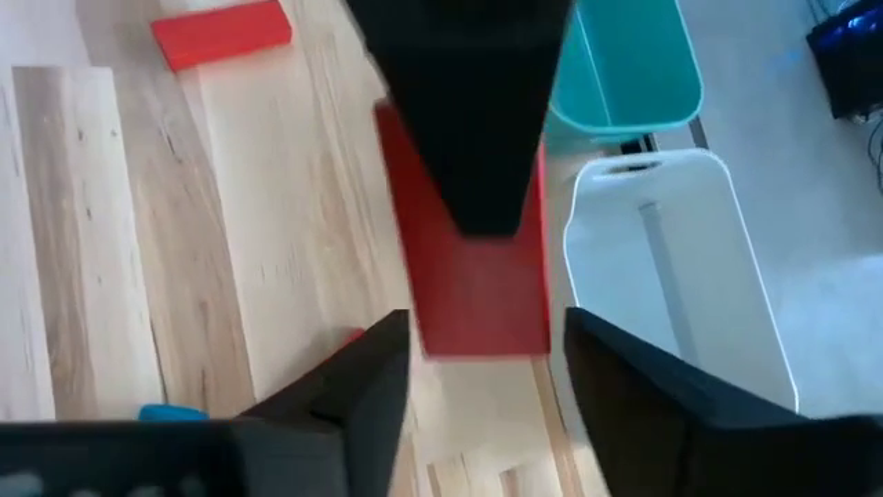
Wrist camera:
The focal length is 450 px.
In image terms, the vertical direction the white bin located at (664, 275) must move to reach the red bar located at (213, 35) is up.
Carrying the white bin located at (664, 275) to the red bar located at (213, 35) means a horizontal move to the left in the frame.
